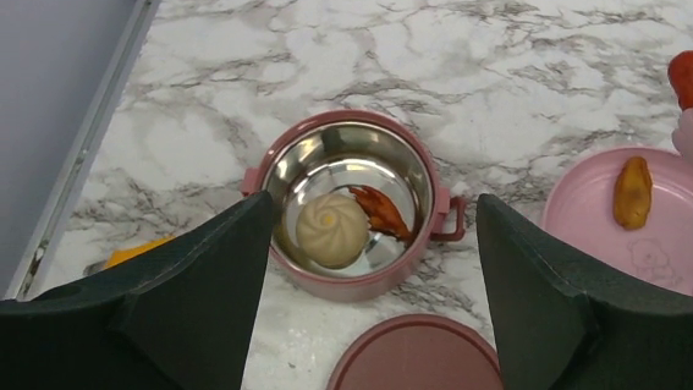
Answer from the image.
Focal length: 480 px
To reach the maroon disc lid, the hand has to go right.
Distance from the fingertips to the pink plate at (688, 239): 39 cm.
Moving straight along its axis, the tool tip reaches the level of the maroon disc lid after 2 cm.
